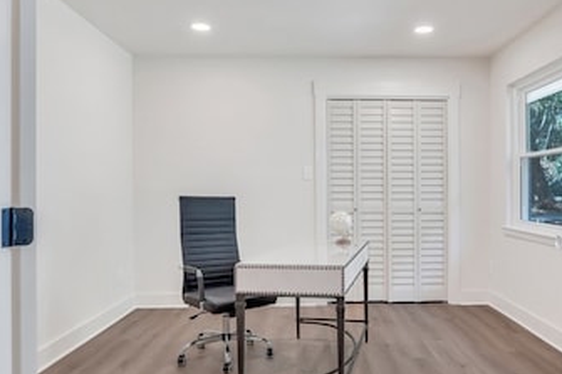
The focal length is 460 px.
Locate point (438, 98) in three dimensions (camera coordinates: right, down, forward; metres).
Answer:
(1.58, -0.88, 4.42)

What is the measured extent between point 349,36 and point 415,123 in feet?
3.83

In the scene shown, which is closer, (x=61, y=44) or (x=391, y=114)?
(x=61, y=44)

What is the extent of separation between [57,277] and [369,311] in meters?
2.59

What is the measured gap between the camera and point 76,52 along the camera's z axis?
3.58m

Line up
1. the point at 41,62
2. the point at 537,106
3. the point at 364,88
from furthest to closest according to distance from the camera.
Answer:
the point at 364,88 > the point at 537,106 > the point at 41,62

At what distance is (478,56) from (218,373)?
11.9 ft

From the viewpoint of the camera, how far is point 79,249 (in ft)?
12.0

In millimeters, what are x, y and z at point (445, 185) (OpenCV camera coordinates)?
(1652, -18, 4425)

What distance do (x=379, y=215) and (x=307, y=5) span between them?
2175 millimetres

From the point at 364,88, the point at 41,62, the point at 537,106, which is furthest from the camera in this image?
the point at 364,88

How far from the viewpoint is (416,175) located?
4458 mm

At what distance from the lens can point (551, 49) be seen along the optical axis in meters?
3.21

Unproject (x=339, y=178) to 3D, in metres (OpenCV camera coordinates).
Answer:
(0.61, -0.08, 4.54)

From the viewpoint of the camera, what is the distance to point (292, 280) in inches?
93.1

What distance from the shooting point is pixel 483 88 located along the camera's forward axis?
171 inches

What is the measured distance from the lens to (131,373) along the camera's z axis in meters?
2.99

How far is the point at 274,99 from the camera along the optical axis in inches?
179

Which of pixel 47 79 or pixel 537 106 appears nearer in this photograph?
pixel 47 79

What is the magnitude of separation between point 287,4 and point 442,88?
1.99 metres

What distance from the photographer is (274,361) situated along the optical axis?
10.1 feet

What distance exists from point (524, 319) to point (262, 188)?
2.62 metres
